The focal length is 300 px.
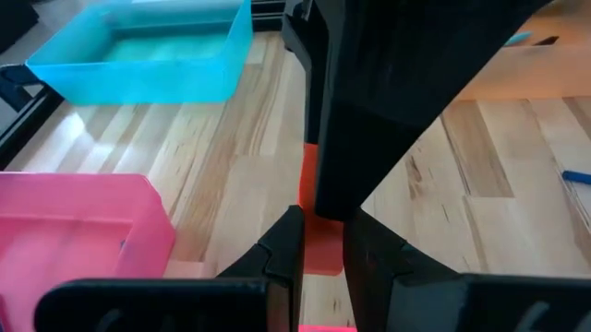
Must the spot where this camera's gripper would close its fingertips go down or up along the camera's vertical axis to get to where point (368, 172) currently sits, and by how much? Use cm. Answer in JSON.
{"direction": "up", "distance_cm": 1.8}

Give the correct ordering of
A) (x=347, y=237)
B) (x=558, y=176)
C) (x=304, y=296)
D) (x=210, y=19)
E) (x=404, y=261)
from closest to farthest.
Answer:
1. (x=404, y=261)
2. (x=347, y=237)
3. (x=304, y=296)
4. (x=558, y=176)
5. (x=210, y=19)

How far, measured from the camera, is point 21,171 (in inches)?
13.56

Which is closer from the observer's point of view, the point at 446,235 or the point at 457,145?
the point at 446,235

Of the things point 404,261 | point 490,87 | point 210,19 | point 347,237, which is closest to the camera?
point 404,261

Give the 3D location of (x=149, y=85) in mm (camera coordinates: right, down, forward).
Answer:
(-187, -106, 375)

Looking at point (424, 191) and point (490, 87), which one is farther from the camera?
point (490, 87)

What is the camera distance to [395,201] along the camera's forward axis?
0.269m

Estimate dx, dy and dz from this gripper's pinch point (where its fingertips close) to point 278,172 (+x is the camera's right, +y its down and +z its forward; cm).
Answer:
(-2.9, -1.5, 19.4)

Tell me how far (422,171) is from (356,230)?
226 millimetres

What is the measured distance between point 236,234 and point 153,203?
2.94 inches

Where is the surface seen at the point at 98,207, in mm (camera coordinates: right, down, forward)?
(-187, 37, 279)

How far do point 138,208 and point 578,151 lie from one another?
0.414m

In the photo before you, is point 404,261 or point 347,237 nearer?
point 404,261

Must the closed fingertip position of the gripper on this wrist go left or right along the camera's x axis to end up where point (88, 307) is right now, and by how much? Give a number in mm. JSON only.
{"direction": "left", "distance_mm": 35}

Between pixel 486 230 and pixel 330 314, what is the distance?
0.475 feet

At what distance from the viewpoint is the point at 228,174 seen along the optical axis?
310 millimetres

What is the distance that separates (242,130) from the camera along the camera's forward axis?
1.140ft

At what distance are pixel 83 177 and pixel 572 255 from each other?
15.21 inches

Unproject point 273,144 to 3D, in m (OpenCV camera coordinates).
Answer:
(-0.026, -0.027, 0.329)

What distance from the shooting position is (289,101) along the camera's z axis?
370 mm

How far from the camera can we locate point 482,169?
0.279 metres

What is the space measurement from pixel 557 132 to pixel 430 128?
0.393 feet

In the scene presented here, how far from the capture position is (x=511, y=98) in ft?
1.086

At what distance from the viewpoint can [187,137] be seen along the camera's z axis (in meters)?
0.351

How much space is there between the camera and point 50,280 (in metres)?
0.256

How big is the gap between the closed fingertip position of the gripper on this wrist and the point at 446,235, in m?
0.179
